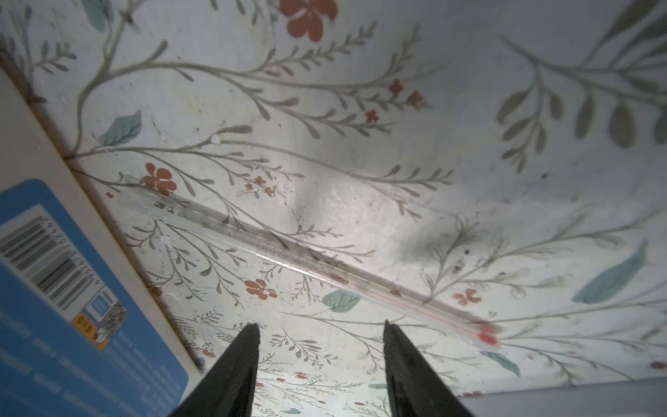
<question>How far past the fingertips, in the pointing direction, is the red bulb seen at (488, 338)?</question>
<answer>0.8 in</answer>
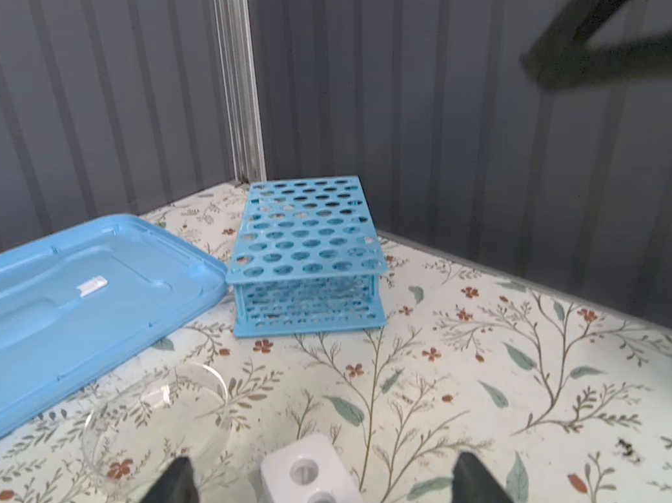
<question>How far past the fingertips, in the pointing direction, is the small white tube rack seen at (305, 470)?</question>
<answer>3.3 in</answer>
